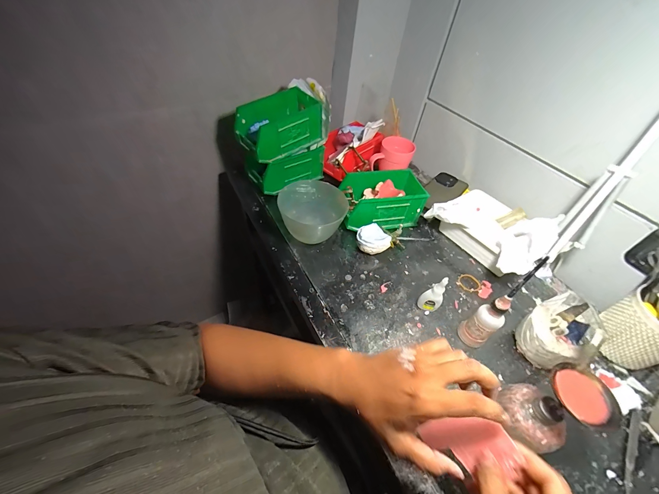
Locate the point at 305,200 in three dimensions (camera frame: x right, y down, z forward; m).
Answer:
(-0.048, -0.095, 0.568)

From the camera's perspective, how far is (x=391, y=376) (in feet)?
0.951

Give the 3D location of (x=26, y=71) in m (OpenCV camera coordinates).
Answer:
(-0.493, -0.285, 0.457)

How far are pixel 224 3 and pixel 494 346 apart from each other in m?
0.727

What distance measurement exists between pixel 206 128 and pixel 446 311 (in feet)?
2.193

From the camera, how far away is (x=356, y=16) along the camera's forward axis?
2.030ft

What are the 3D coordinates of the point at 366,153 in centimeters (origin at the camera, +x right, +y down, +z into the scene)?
(9.2, -23.3, 69.9)

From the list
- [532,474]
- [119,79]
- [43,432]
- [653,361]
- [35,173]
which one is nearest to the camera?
[43,432]

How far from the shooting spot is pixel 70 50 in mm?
444

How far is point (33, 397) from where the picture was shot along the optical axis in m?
0.190

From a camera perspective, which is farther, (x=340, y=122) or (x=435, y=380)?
(x=340, y=122)

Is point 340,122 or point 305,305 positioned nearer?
point 305,305

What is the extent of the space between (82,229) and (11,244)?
14.3 centimetres

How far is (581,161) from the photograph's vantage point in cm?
48.7

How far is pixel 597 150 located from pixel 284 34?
2.245ft

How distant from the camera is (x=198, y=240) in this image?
850 millimetres

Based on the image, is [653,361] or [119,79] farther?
[119,79]

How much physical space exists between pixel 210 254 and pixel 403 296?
633 millimetres

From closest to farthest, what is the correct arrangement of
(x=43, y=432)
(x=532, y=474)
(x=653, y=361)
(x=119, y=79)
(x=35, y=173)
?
1. (x=43, y=432)
2. (x=532, y=474)
3. (x=653, y=361)
4. (x=119, y=79)
5. (x=35, y=173)

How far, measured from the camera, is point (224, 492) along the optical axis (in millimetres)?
237

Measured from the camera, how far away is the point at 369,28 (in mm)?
652

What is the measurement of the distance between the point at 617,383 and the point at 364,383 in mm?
404

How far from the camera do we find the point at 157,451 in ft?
0.701
